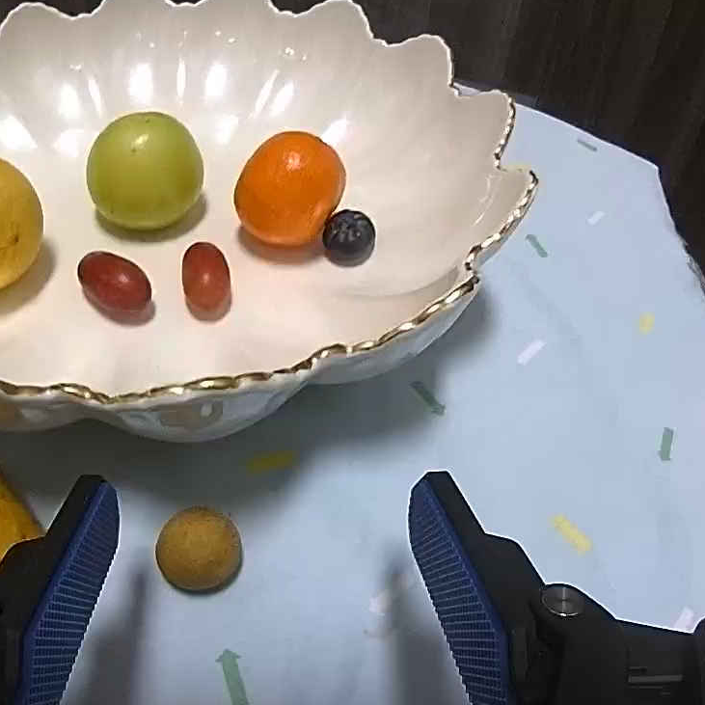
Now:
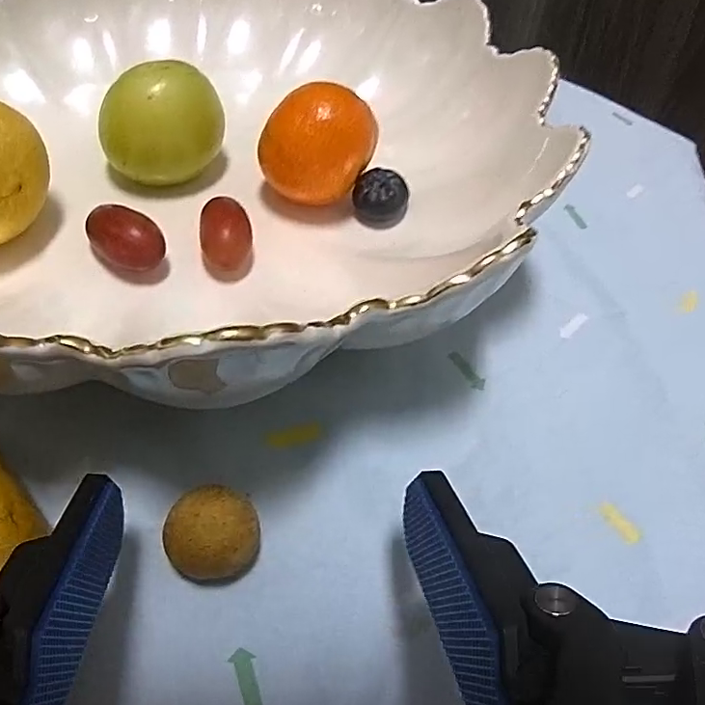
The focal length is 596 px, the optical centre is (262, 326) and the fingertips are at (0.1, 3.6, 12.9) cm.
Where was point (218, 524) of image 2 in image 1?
[204, 542]
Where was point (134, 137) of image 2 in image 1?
[120, 188]
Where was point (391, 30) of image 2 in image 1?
[360, 72]
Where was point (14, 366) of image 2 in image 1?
[24, 410]
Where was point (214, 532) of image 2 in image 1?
[200, 549]
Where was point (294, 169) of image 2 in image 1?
[268, 215]
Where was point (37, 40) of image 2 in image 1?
[25, 87]
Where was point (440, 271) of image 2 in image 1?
[398, 313]
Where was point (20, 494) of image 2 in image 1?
[30, 518]
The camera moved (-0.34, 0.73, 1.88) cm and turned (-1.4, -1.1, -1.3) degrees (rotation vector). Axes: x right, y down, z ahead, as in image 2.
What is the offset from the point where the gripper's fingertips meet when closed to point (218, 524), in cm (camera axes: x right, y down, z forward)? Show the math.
Same point in image 1: (204, 542)
Lens distortion: small
Corrected for the turn = (204, 542) rotated by (1.4, 1.1, 1.3) degrees = (211, 524)
Shift in x = 211 − 218 = -7 px, too small to triangulate
Estimated depth ≈ 12.7 cm
Right of the camera ≈ -1.0 cm
Down from the camera ≈ 4.4 cm
From the fingertips = (right, down, depth) − fingertips = (-1.0, 4.4, 12.7) − (0.1, 3.6, 12.9) = (-1.1, 0.8, -0.2) cm
Between the fingers? yes
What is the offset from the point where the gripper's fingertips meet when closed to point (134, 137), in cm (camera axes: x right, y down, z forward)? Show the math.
Same point in image 1: (120, 188)
Lens distortion: too large to triangulate
Estimated depth ≈ 20.0 cm
Right of the camera ≈ -4.5 cm
Down from the camera ≈ -6.7 cm
From the fingertips = (right, down, depth) − fingertips = (-4.5, -6.7, 20.0) − (0.1, 3.6, 12.9) = (-4.6, -10.3, 7.1) cm
Between the fingers? no
